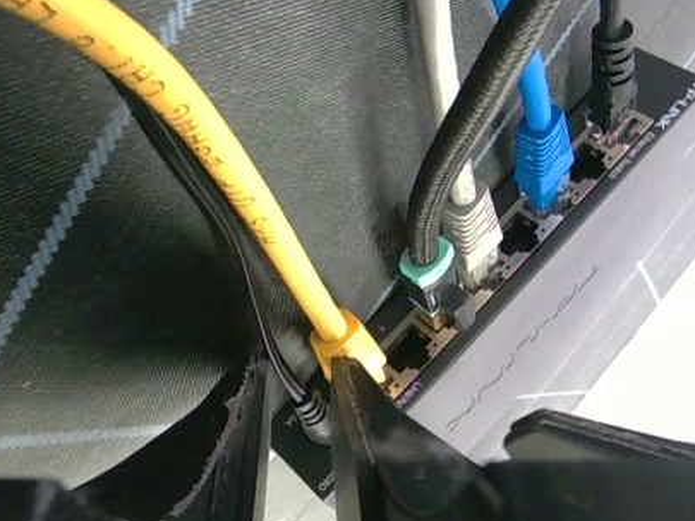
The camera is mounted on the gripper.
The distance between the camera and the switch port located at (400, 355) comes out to 171 millimetres.
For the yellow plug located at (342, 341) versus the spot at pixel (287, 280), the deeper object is the yellow plug located at (342, 341).
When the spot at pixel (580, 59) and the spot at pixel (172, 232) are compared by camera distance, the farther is the spot at pixel (580, 59).
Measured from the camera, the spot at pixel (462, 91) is 101 millimetres away.
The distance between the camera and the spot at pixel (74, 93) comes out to 81 millimetres.
